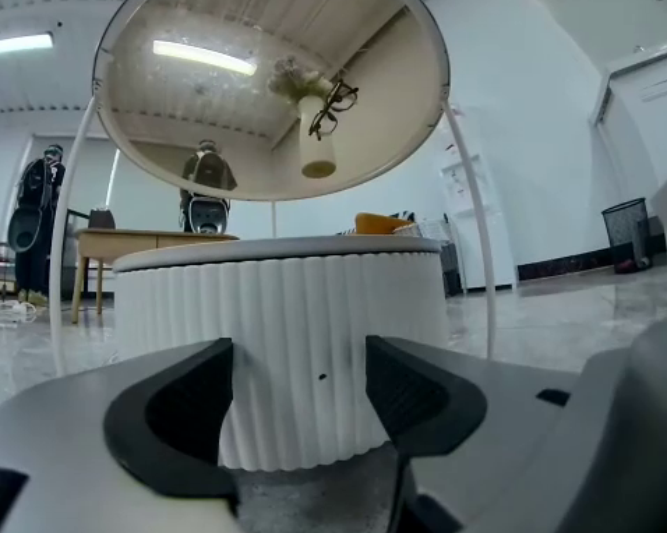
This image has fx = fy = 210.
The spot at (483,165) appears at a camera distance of 40 inches.
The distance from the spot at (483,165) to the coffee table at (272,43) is 52 inches.
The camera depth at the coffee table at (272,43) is 6 inches.
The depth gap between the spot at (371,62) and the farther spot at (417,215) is 59 inches.
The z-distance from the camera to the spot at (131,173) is 84 inches.
